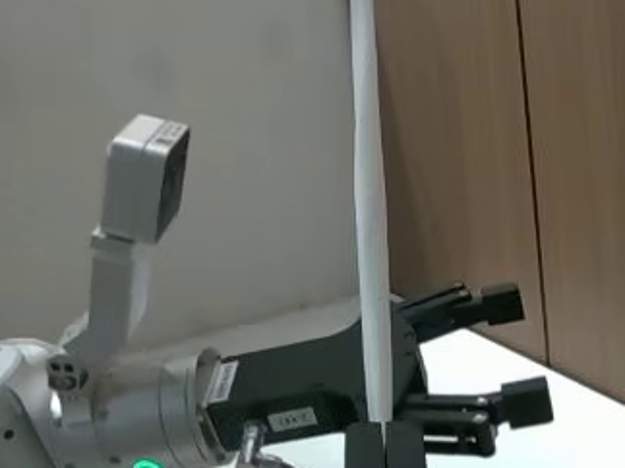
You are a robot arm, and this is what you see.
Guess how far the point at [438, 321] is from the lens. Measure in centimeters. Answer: 37.3 cm
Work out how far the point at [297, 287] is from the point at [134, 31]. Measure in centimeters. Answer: 39.0 cm
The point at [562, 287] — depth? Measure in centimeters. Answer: 68.7 cm
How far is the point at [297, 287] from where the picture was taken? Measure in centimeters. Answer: 105.1 cm
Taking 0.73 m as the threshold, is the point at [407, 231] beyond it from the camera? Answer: yes
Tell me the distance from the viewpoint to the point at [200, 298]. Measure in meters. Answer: 1.003 m
